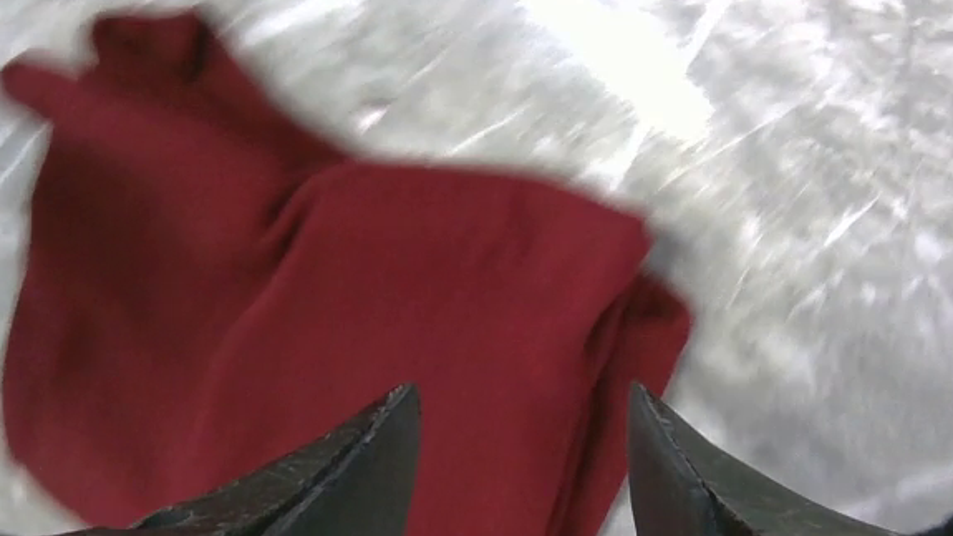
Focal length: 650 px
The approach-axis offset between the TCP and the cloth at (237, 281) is 3in.
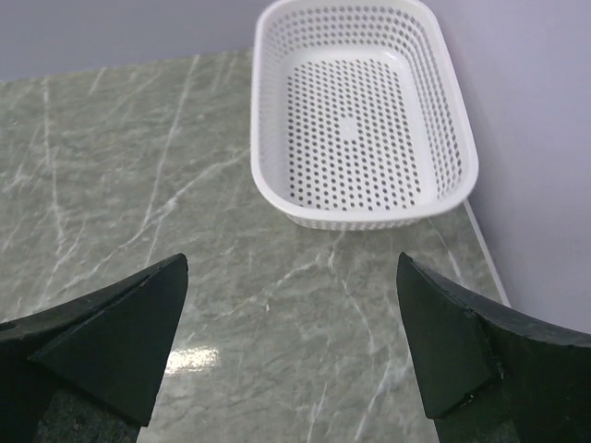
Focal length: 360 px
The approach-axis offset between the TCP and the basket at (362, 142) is 12in.
